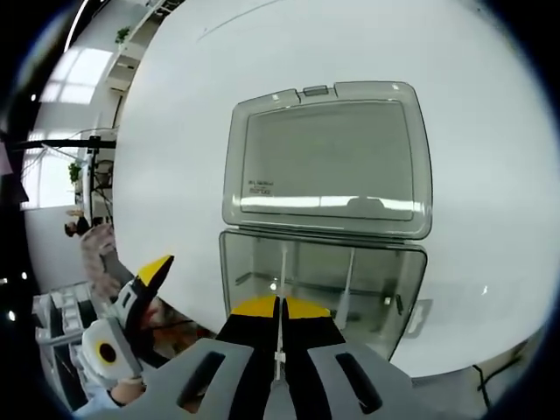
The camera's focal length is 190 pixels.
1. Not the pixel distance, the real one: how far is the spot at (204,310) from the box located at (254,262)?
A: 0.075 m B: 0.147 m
B
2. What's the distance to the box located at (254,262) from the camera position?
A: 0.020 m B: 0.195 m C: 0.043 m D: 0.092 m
B
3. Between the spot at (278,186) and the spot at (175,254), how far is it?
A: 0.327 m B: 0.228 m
B
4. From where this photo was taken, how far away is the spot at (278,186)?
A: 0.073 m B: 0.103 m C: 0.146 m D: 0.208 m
C
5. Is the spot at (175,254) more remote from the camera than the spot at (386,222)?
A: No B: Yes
B
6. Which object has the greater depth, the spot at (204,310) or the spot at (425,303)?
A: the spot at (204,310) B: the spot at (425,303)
A
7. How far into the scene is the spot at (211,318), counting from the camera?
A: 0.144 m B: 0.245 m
B
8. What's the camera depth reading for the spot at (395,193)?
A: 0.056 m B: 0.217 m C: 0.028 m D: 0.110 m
D
